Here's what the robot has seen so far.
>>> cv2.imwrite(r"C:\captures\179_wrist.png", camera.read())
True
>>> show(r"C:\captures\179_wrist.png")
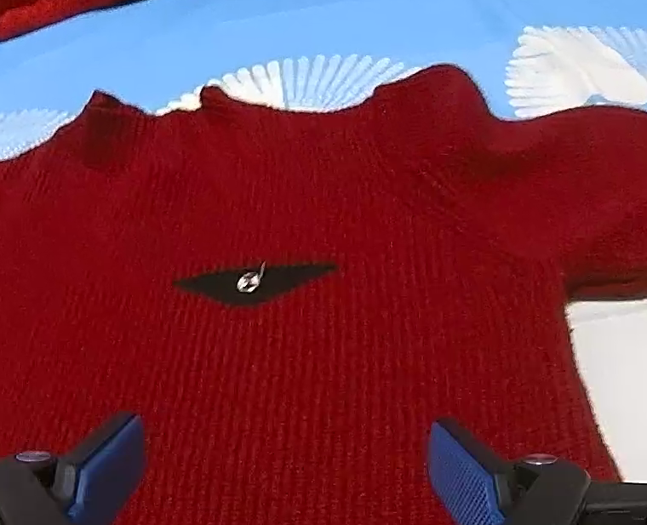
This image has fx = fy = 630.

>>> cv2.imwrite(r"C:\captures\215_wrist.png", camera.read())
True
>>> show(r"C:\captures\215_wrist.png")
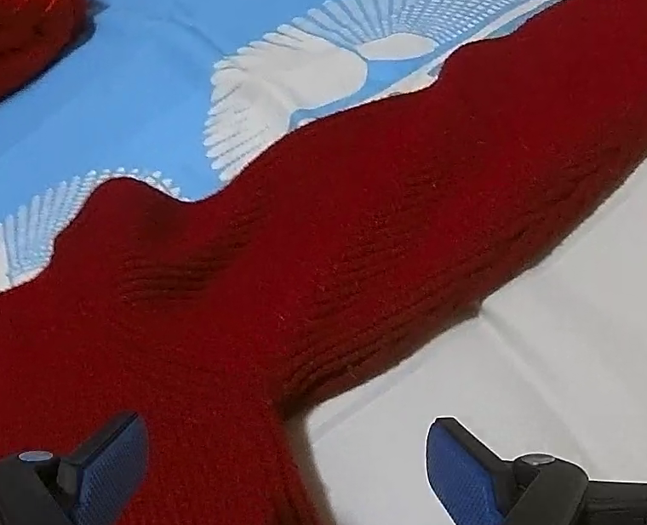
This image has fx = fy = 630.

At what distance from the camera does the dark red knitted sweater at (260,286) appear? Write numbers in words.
thirty centimetres

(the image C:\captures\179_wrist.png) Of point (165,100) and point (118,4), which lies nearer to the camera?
point (165,100)

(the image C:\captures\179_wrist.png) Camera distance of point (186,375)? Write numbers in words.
twenty-nine centimetres

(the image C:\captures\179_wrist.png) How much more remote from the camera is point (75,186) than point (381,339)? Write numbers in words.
thirteen centimetres

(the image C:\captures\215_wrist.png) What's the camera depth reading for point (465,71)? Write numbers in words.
thirty-four centimetres

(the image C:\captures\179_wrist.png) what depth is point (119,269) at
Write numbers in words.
thirty-six centimetres

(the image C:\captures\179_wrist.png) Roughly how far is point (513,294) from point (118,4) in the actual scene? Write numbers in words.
seventy centimetres

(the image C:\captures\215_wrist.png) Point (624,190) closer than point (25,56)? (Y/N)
Y

